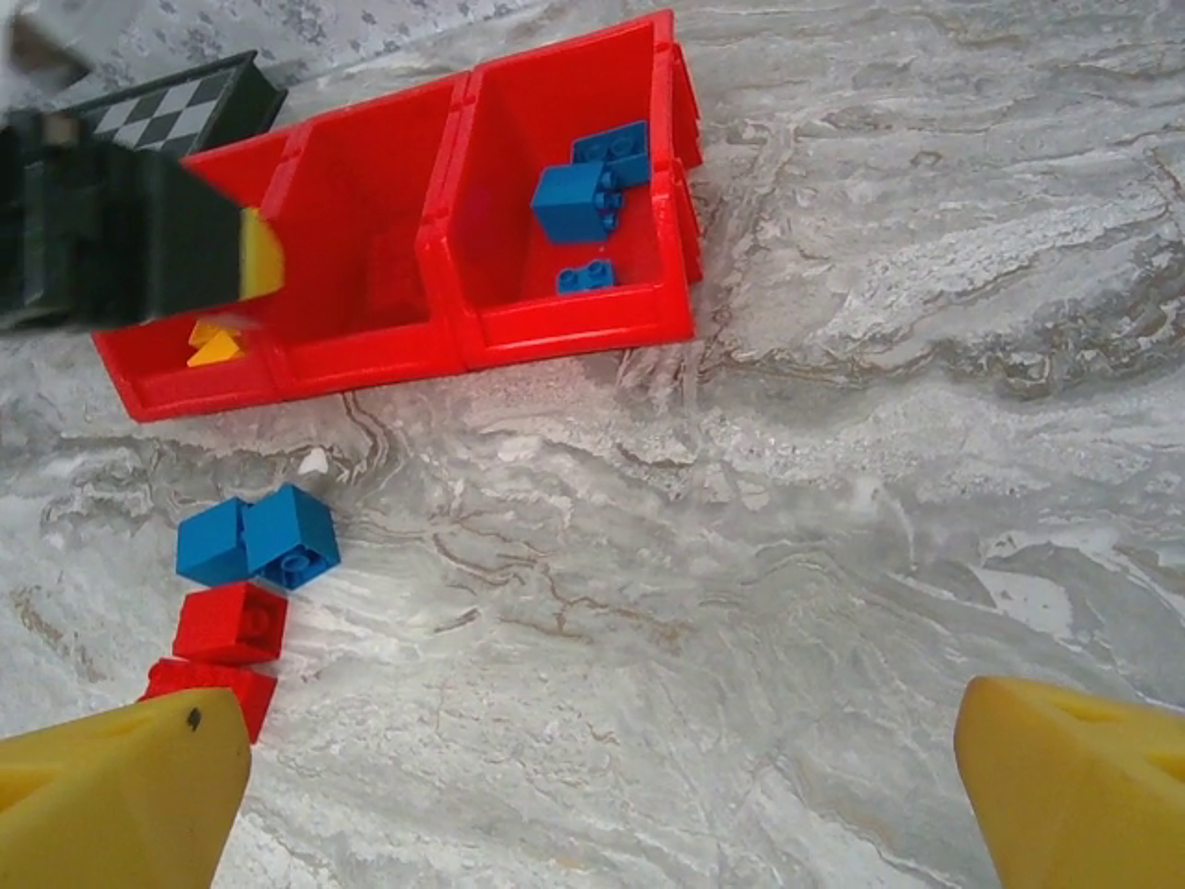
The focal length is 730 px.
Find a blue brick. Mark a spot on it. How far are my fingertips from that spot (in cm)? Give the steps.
Where the fingertips would meet: pixel (603, 719), depth ≈ 9.3 cm
Blue brick: pixel (578, 199), depth ≈ 39.9 cm
Ahead = object depth - fingertip depth = 39.9 - 9.3 = 30.6 cm
Right of the fingertips ≈ -1.0 cm
Down from the fingertips ≈ -17.2 cm
Straight-line distance = √(ahead² + right² + down²) = √(30.6² + (-1.0)² + (-17.2)²) = 35.1 cm
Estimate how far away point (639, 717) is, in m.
0.290
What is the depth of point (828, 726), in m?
0.265
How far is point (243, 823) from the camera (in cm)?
32.7
